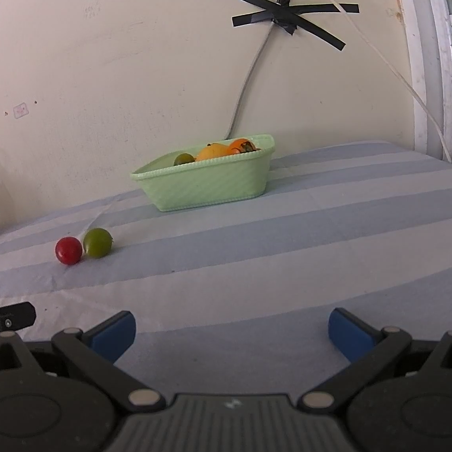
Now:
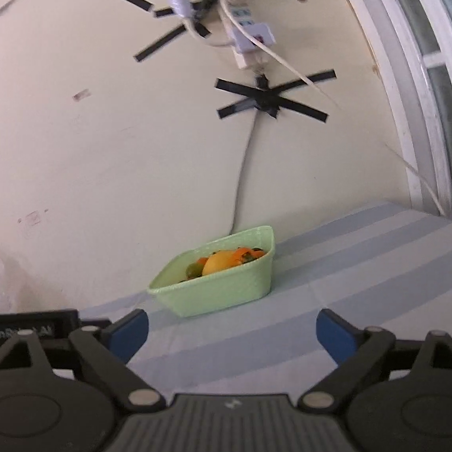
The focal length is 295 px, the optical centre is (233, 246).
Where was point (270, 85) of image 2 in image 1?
[291, 4]
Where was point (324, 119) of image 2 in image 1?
[340, 47]
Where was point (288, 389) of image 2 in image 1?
[282, 280]
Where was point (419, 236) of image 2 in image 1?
[424, 171]
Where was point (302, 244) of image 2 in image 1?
[300, 160]
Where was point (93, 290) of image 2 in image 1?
[71, 188]
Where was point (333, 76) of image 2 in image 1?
[356, 10]
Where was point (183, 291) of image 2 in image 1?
[168, 179]
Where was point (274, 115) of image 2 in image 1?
[291, 32]
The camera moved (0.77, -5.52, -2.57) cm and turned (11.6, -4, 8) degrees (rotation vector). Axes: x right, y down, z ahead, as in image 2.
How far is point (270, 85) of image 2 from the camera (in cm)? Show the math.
Same point in image 1: (291, 4)
Lens distortion: too large to triangulate
Estimated depth: about 45.5 cm
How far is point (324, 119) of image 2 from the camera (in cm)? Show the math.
Same point in image 1: (340, 47)
Lens distortion: too large to triangulate
Estimated depth: about 47.7 cm
